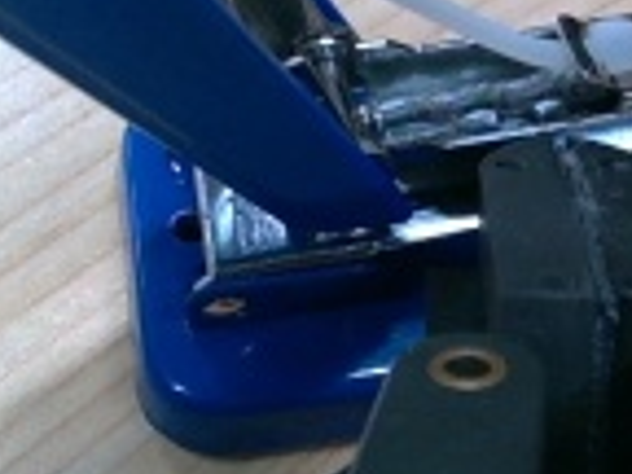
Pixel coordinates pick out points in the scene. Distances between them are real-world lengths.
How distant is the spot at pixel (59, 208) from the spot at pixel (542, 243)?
about 0.081 m
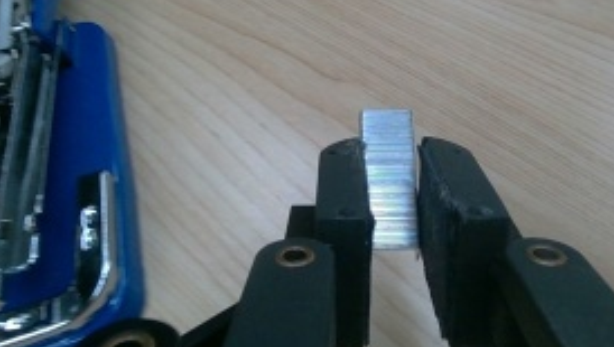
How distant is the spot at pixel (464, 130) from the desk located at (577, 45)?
about 0.066 m
